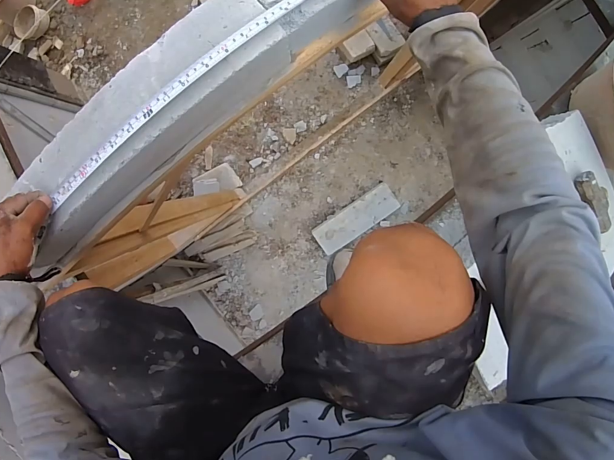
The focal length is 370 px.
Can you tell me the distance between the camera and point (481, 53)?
0.923ft

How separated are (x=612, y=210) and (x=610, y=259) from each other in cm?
9.5

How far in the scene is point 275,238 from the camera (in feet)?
8.703

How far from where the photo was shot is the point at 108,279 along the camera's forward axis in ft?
4.412

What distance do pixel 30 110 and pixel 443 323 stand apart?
2440 millimetres

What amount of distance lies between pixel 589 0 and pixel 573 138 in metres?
0.597

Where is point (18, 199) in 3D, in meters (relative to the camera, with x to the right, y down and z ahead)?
(-0.317, -0.022, 0.317)

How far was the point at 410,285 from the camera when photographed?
23.5cm

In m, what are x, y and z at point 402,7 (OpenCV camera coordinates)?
(0.093, -0.211, 0.301)

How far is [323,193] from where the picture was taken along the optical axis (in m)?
2.586

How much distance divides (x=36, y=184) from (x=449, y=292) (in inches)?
17.77

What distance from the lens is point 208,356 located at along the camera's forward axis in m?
0.384

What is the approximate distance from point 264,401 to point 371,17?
0.535 metres

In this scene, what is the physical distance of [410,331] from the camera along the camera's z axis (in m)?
0.231

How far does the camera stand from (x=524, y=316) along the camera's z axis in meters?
0.235

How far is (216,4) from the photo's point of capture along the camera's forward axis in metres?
0.338

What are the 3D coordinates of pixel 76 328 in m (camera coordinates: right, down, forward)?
(-0.200, 0.092, 0.272)
